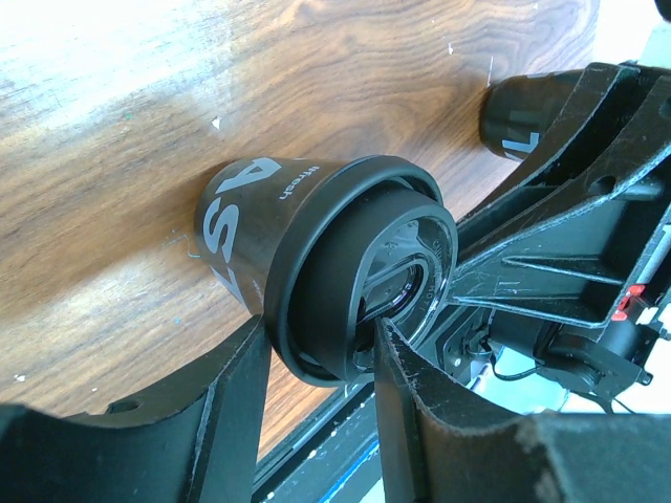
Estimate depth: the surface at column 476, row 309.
Roughly 41.8 centimetres.
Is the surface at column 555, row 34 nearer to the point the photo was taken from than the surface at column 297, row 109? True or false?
False.
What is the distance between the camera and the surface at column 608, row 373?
Roughly 34.6 centimetres.
